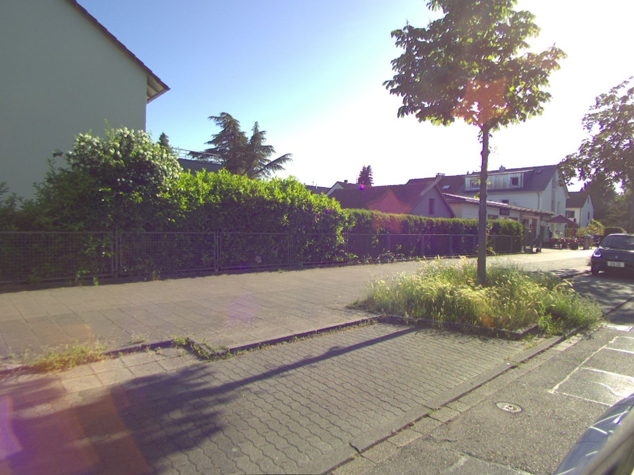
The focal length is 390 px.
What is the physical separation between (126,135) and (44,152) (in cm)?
469

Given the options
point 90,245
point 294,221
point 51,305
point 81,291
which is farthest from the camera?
point 294,221

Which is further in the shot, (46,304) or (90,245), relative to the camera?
(90,245)

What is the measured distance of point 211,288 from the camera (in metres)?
7.77

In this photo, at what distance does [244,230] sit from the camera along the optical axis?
35.0 ft

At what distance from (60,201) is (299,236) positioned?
641 cm

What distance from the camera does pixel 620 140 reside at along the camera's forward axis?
788 inches

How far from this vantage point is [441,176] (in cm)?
6368

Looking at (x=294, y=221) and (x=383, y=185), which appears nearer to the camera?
(x=294, y=221)

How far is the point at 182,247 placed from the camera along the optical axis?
31.1 ft

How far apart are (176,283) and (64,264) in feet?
7.21

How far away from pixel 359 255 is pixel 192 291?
8024 mm

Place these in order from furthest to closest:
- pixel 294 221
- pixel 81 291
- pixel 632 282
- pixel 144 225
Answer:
pixel 632 282 > pixel 294 221 > pixel 144 225 > pixel 81 291

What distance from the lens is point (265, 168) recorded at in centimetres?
5300

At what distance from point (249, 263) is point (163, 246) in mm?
2492

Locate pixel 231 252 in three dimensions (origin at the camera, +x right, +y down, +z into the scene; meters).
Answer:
(-2.27, 0.38, 10.28)

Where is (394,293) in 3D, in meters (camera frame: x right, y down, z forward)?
(1.33, 0.95, 7.02)

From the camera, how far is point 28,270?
23.6 feet

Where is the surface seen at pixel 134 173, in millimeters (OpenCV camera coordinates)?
(-3989, -1340, 8322)

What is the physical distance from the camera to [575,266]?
1719cm

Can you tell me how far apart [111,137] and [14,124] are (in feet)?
15.0

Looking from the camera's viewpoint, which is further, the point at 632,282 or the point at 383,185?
the point at 383,185

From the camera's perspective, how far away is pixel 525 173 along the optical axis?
51.8 meters
